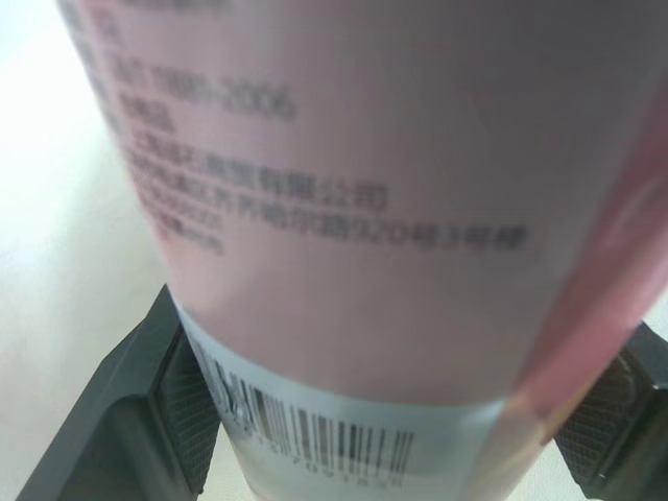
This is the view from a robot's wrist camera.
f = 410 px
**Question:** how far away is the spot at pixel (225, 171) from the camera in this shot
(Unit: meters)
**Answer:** about 0.040 m

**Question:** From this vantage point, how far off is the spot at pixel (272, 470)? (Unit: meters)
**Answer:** about 0.065 m

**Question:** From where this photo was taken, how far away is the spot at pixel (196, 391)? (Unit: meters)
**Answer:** about 0.065 m

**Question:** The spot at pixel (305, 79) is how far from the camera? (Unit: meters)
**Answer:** about 0.033 m

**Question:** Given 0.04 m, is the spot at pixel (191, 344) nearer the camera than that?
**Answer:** no

